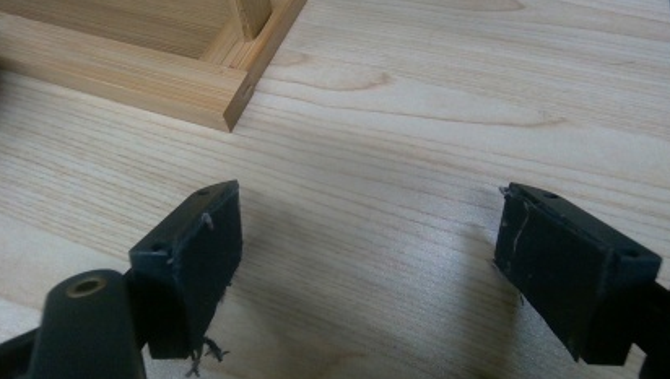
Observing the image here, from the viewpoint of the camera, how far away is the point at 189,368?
88 millimetres

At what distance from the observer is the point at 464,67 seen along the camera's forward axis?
5.49 inches

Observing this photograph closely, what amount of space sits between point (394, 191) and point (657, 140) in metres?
0.096

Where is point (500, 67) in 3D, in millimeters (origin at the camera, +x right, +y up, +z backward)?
(66, 49, -140)

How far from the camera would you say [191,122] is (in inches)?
4.99

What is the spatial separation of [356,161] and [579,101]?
88mm

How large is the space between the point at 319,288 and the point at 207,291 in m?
0.036

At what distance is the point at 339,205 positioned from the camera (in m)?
0.111

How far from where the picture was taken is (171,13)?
14.7 centimetres

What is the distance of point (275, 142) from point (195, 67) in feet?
0.130

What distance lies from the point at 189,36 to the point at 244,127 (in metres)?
0.049

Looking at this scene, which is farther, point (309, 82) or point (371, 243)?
point (309, 82)

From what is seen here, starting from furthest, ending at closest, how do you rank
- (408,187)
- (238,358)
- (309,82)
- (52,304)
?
(309,82) → (408,187) → (238,358) → (52,304)

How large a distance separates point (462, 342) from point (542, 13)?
0.478 ft

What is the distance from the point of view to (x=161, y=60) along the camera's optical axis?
5.00 inches

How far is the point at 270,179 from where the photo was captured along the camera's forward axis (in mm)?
116

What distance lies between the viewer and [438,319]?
0.313 feet

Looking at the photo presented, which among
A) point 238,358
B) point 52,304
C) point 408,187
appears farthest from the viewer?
point 408,187

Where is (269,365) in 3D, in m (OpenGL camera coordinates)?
(-0.017, -0.045, -0.090)

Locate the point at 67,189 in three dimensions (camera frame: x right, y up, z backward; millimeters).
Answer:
(-87, 0, -114)

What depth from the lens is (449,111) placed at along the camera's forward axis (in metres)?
0.129

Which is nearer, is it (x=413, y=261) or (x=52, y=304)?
(x=52, y=304)

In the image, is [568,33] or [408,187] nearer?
[408,187]
